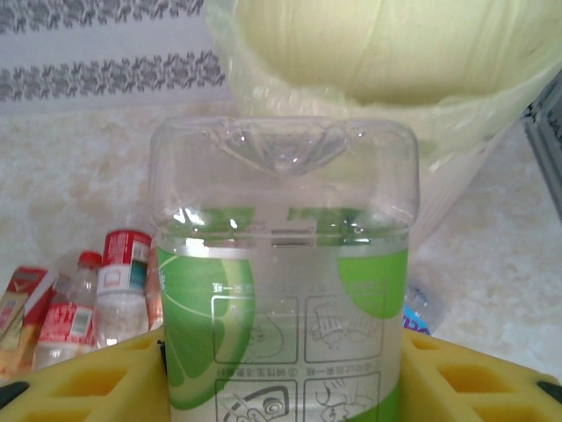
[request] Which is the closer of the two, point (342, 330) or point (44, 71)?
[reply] Point (342, 330).
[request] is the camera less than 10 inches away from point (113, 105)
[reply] No.
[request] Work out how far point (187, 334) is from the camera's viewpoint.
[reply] 3 inches.
